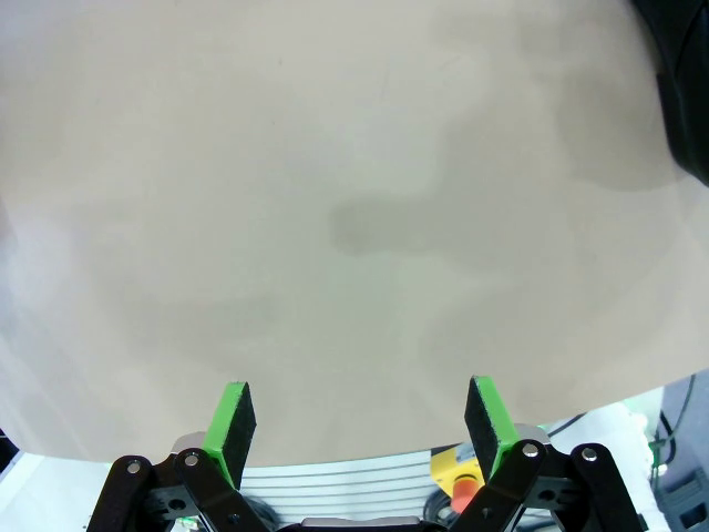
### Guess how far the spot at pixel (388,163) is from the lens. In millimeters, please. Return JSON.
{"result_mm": 241}

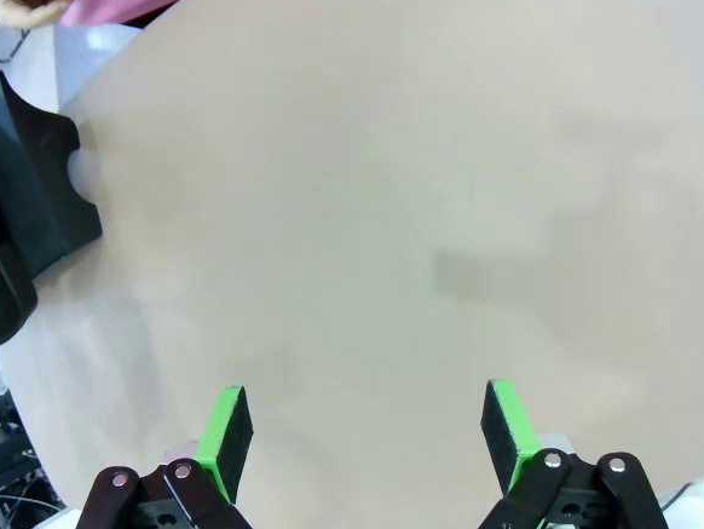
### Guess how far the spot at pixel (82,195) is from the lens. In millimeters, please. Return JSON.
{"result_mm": 467}

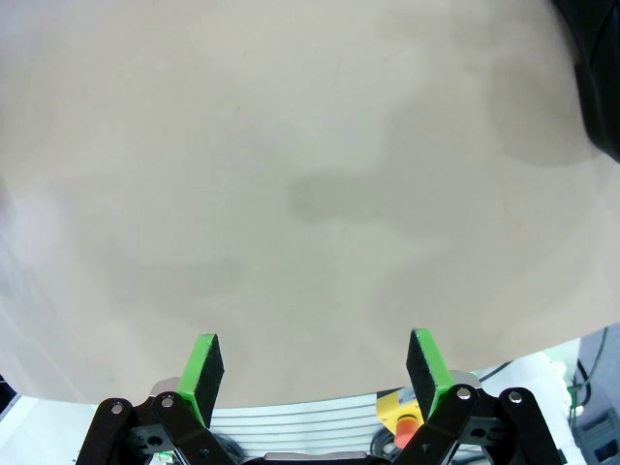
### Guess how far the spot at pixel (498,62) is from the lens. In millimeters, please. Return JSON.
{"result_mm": 198}

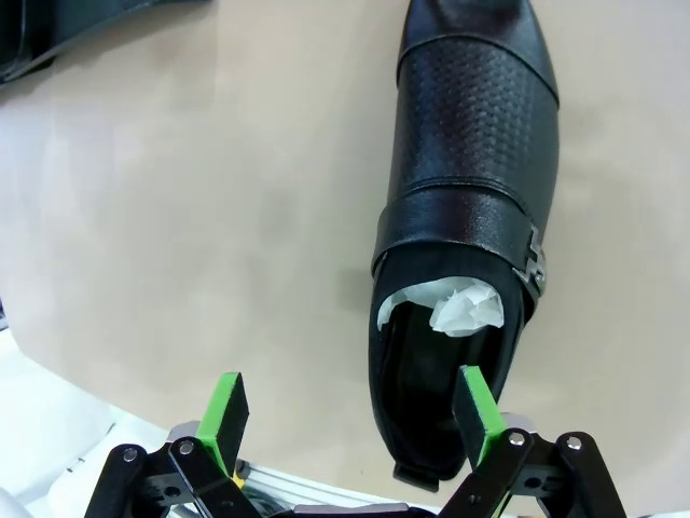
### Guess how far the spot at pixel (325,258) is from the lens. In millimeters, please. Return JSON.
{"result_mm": 255}

